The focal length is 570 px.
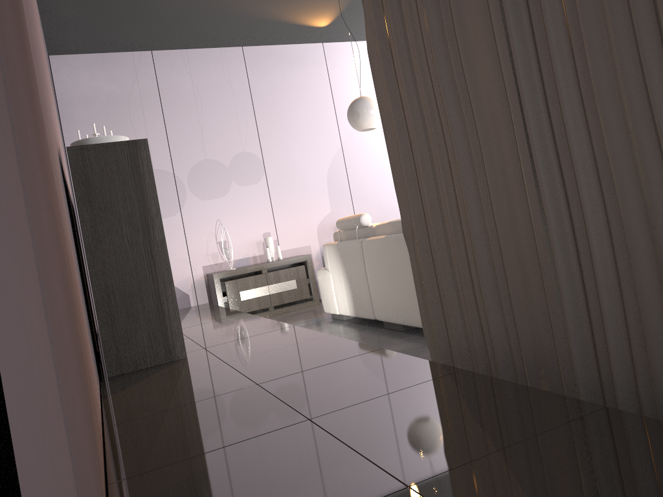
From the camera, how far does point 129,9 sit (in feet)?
16.5

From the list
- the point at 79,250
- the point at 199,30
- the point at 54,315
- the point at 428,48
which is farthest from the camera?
the point at 199,30

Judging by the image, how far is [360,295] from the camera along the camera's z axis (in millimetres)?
4340

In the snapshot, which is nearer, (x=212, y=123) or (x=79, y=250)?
(x=79, y=250)

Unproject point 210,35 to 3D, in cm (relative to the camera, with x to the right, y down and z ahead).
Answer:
(-127, -193, 598)

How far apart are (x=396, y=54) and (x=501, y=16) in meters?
0.53

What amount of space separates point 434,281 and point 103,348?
1.55 m

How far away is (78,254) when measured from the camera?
10.2ft

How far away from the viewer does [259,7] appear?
5.51m

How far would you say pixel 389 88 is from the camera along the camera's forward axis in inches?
82.6

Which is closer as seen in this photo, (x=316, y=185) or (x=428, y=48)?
(x=428, y=48)

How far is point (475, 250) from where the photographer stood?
1.78 m

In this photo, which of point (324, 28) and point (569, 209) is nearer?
point (569, 209)

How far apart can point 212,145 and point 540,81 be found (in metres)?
5.16

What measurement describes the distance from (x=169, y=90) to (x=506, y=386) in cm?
547

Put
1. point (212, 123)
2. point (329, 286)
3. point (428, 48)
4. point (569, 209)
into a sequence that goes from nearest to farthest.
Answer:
point (569, 209)
point (428, 48)
point (329, 286)
point (212, 123)

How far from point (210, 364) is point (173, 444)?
100 centimetres

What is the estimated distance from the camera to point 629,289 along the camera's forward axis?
4.33 ft

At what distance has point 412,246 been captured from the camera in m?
2.15

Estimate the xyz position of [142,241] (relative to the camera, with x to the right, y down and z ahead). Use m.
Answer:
(-0.90, 0.10, 2.72)

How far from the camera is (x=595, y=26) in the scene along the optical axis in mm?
1281

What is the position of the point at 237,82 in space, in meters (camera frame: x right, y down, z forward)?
(-1.05, -1.55, 6.45)

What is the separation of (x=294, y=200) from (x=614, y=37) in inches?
215
